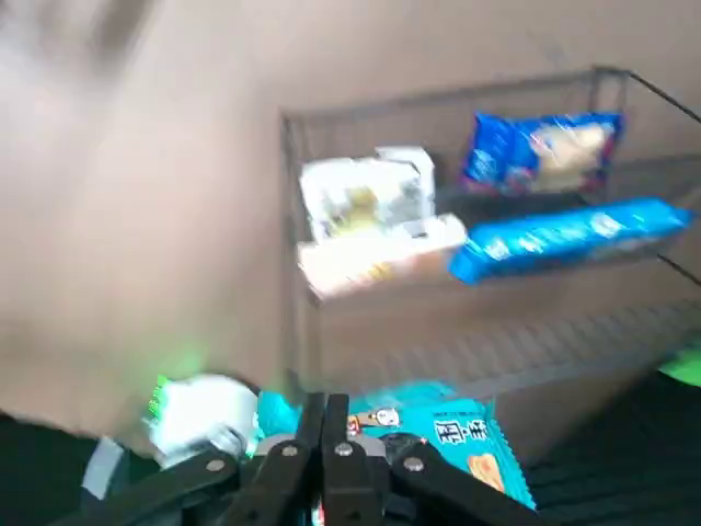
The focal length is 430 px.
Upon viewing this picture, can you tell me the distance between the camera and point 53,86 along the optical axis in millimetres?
482

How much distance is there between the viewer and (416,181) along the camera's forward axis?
0.517m

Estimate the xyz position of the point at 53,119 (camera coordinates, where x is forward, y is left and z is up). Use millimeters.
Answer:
(499, 355, 172)

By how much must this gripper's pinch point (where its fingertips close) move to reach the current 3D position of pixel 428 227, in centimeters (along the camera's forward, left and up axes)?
(24.6, -8.1, 9.0)

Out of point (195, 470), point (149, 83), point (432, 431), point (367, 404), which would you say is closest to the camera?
point (195, 470)

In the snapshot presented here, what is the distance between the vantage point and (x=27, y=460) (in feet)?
2.348

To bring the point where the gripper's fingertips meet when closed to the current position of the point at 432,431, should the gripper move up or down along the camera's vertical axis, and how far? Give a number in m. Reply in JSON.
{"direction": "down", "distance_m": 0.037}

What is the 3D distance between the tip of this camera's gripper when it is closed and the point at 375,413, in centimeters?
12.2

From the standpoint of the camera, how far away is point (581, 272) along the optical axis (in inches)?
26.84

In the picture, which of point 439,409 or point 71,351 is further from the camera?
point 71,351

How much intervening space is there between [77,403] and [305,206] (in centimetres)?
54.4

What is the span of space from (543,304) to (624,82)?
0.346 metres

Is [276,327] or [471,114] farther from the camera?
[276,327]

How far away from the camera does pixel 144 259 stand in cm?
60.1

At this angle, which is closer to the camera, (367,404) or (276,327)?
(367,404)

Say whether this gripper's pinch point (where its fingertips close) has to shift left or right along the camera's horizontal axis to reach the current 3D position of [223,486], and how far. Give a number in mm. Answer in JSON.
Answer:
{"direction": "left", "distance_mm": 21}

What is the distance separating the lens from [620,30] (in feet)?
1.654

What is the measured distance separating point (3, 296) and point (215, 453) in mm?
686

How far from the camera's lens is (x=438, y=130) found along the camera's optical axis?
0.545m

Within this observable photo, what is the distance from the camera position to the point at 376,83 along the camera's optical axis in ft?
1.675

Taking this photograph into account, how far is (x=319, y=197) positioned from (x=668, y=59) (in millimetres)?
469

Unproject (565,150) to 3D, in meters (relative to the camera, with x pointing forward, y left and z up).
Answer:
(0.516, -0.262, 0.140)

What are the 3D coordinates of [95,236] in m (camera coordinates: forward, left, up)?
(0.577, 0.351, 0.039)

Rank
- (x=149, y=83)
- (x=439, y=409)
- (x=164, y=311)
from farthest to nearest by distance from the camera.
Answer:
(x=164, y=311)
(x=149, y=83)
(x=439, y=409)

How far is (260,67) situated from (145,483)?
0.487 m

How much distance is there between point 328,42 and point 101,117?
0.284 metres

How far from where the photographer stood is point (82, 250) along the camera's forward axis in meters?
0.585
